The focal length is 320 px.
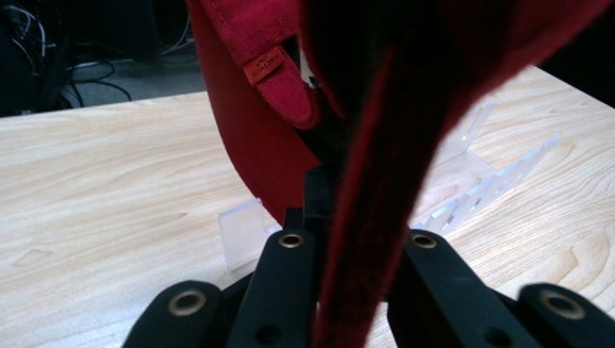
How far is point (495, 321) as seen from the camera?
0.171 ft

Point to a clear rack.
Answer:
(464, 196)
